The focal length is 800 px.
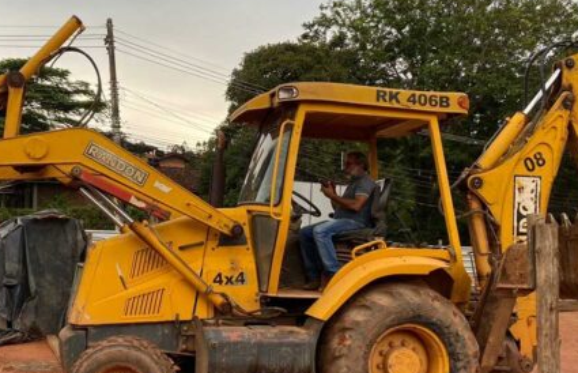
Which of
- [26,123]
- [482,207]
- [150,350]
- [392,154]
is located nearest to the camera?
[150,350]

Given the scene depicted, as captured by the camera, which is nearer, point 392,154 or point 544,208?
point 544,208

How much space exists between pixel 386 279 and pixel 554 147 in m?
2.15

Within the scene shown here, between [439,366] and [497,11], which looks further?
[497,11]

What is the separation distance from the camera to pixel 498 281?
591 centimetres

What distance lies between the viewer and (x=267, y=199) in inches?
277

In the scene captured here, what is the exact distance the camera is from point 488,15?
36.5m

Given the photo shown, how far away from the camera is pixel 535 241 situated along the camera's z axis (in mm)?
3853

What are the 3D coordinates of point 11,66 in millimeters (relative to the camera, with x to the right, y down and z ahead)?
(-13045, -5676, 36811)

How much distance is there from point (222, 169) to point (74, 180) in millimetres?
1468

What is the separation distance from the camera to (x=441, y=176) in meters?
7.42

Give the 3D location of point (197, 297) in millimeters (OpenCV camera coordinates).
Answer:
(-787, 958, 6800)

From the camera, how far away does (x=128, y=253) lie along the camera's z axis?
6.80 meters

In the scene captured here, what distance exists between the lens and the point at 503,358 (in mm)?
7274

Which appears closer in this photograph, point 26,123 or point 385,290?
point 385,290

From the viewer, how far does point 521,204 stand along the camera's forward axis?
7769 mm

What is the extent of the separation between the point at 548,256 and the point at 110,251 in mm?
4070

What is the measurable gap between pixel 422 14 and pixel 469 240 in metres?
30.8

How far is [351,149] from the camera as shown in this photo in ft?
26.2

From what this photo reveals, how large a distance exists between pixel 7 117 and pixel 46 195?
3325cm

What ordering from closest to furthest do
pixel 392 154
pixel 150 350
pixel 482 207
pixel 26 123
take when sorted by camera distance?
pixel 150 350 < pixel 482 207 < pixel 392 154 < pixel 26 123

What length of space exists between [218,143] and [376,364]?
8.03 feet

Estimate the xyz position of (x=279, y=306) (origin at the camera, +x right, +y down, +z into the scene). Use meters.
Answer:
(-0.09, 1.08, 7.08)
